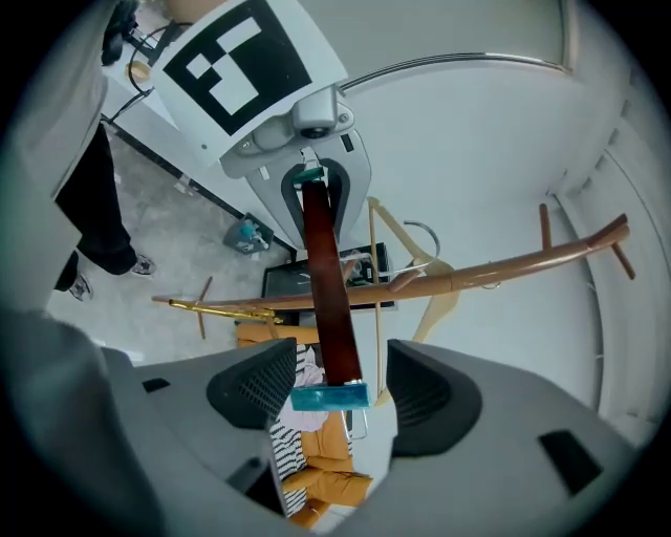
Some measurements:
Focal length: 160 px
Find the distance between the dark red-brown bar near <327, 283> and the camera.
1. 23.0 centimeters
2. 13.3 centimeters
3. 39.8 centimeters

2.

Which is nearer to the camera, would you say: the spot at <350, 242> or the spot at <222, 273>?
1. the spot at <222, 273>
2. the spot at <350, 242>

1.

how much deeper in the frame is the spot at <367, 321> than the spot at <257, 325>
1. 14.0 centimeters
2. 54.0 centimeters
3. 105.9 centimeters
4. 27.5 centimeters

4.

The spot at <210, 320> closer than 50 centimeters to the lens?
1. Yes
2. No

2.

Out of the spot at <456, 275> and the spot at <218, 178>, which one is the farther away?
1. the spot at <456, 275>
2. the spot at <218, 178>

2.

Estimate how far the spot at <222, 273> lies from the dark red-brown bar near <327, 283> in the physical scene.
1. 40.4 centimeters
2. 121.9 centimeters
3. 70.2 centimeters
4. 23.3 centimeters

2.

